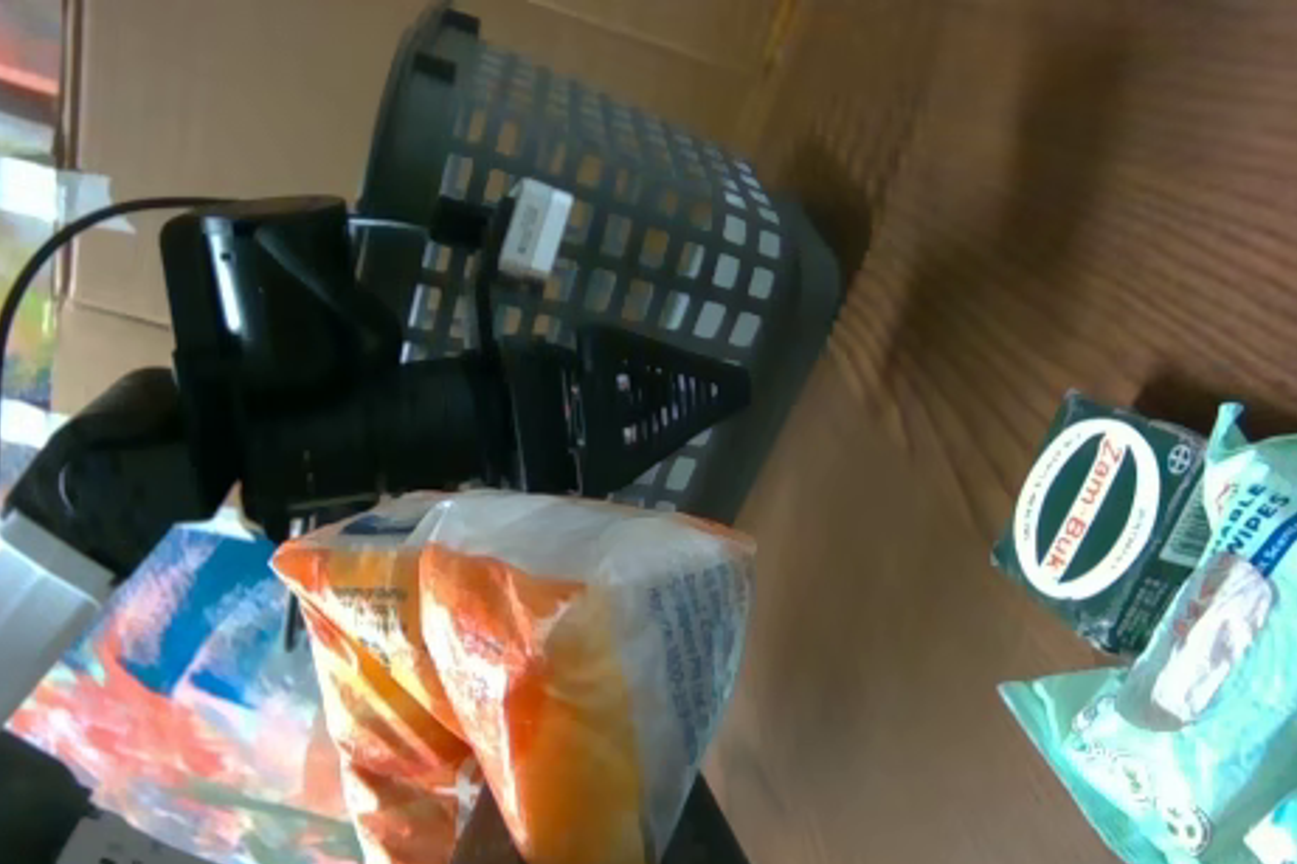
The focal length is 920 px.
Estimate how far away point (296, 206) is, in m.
0.34
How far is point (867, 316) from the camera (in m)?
0.51
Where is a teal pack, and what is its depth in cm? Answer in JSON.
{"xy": [1287, 662], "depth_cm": 19.2}
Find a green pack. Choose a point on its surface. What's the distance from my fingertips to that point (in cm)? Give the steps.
Where the fingertips would meet: pixel (566, 838), depth ≈ 9.5 cm
Green pack: pixel (1104, 538), depth ≈ 26.2 cm
Ahead = object depth − fingertip depth = 26.2 − 9.5 = 16.7 cm
Right of the fingertips ≈ 15.5 cm
Down from the fingertips ≈ -2.4 cm
Distance = √(ahead² + right² + down²) = √(16.7² + 15.5² + (-2.4)²) = 22.9 cm
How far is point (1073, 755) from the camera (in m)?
0.24
